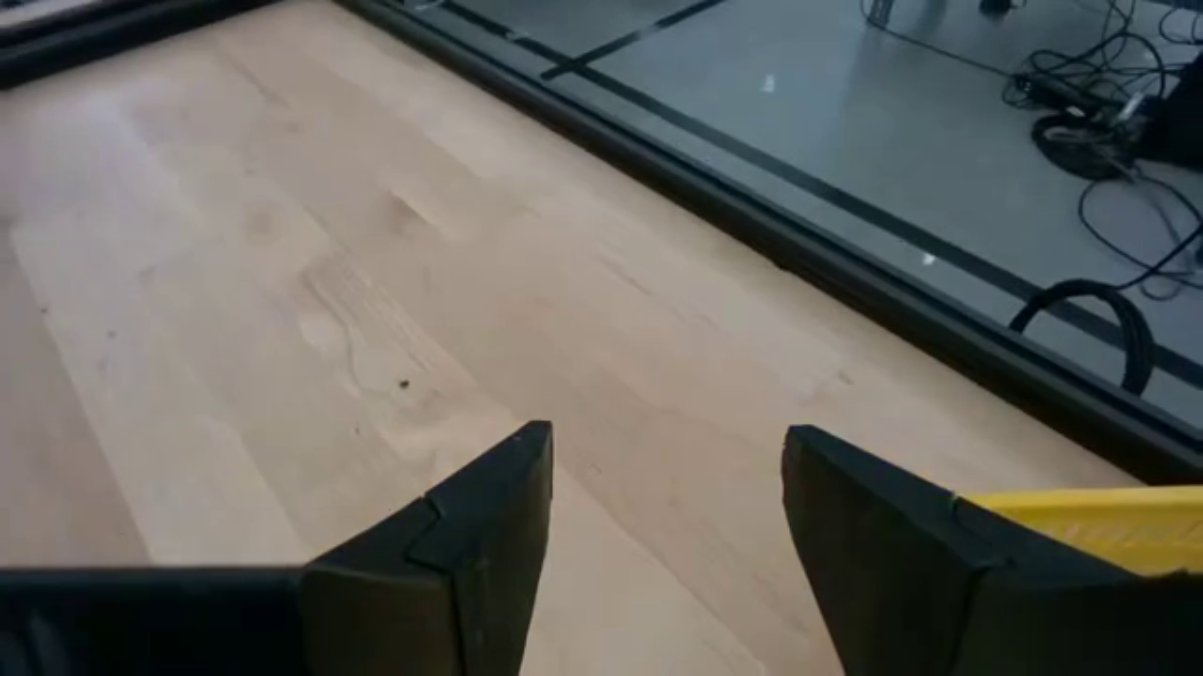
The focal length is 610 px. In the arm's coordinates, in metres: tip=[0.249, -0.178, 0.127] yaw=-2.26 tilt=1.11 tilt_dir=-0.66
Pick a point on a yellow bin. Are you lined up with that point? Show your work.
Yellow bin: at (1130, 524)
Where the gripper would land if it went straight down: (657, 657)
Gap right in the picture ≈ 0.141 m
Gap up in the picture ≈ 0.021 m
Picture right, in the arm's axes = (cos(yaw), sin(yaw)) = (cos(-2.26), sin(-2.26)) = (-0.636, -0.772)
Picture up, in the arm's axes = (-sin(yaw), cos(yaw)) = (0.772, -0.636)
Move = gap right × picture right + gap up × picture up = 0.141 × (-0.636, -0.772) + 0.021 × (0.772, -0.636) = (-0.073, -0.122) m
New position = tip + move = (0.249, -0.178) + (-0.073, -0.122) = (0.176, -0.300) m
Distance to move = √((-0.073)² + (-0.122)²) = 0.142 m
Lined up (within 0.02 m)? 0.142 ≥ 0.02, so no
